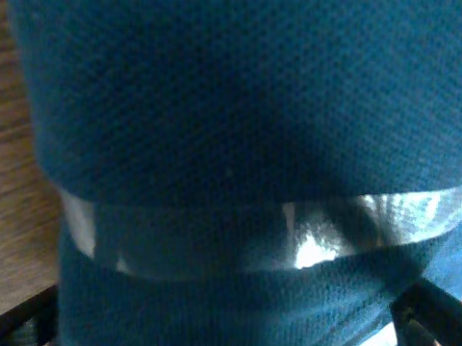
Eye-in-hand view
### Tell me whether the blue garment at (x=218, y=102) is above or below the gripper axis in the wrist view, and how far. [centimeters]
Up: 5.8 centimetres

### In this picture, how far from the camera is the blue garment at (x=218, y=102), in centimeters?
6.0 centimetres

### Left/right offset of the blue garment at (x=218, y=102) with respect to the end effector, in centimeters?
Left: 0.2 centimetres

